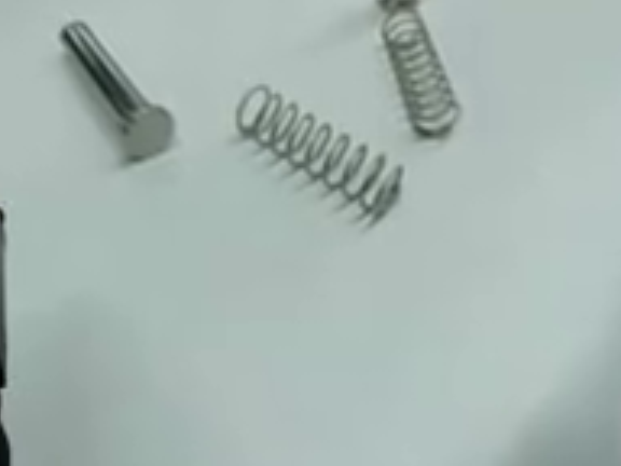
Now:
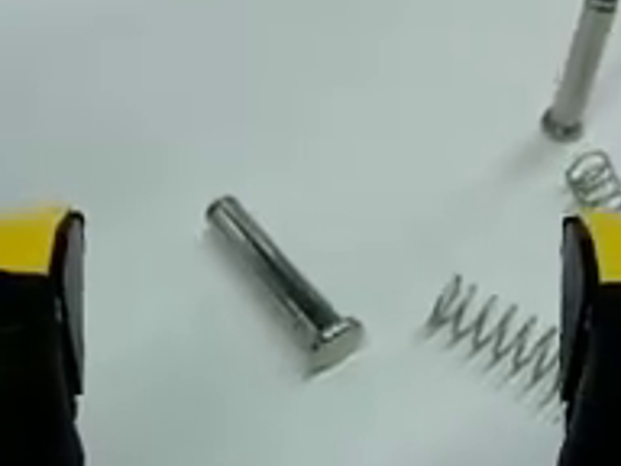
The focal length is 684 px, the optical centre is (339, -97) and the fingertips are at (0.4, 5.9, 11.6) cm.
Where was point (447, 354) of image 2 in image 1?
[252, 156]
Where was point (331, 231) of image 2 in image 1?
[166, 58]
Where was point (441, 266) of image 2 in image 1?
[251, 81]
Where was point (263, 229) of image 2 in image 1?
[104, 46]
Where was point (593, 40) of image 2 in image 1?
out of view
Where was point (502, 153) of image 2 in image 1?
[334, 18]
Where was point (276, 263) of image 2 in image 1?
[110, 71]
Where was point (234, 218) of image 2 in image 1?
[82, 38]
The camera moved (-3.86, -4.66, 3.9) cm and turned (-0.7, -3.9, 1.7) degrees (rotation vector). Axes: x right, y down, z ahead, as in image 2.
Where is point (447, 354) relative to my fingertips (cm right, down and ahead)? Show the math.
In image 1: (252, 156)
Lens distortion: too large to triangulate
Depth: about 15.1 cm
Right of the camera: about 2.9 cm
Down from the camera: about 11.9 cm
From the fingertips = (right, down, depth) - fingertips = (2.9, 11.9, 15.1) - (0.4, 5.9, 11.6) = (2.5, 6.0, 3.5) cm
Would closing now pinch that exact spot? no
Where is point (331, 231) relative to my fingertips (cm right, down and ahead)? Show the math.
In image 1: (166, 58)
Lens distortion: too large to triangulate
Depth: about 19.0 cm
Right of the camera: about -0.2 cm
Down from the camera: about 9.9 cm
From the fingertips = (right, down, depth) - fingertips = (-0.2, 9.9, 19.0) - (0.4, 5.9, 11.6) = (-0.6, 4.0, 7.4) cm
Would closing now pinch that exact spot? no
